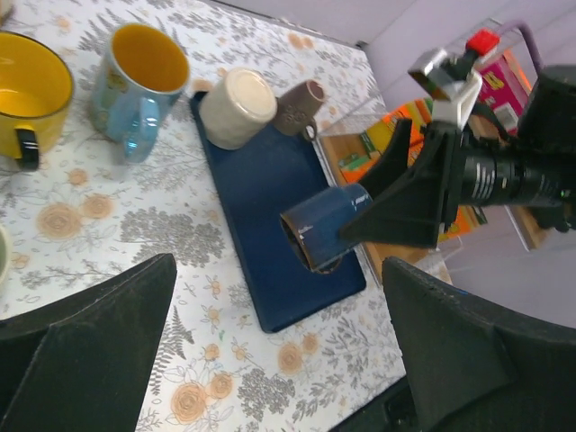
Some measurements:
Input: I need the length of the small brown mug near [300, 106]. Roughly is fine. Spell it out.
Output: ten centimetres
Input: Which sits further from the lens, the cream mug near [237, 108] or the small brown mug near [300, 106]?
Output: the small brown mug
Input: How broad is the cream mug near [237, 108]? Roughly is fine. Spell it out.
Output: eleven centimetres
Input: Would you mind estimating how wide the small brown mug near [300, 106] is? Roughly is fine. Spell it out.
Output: six centimetres
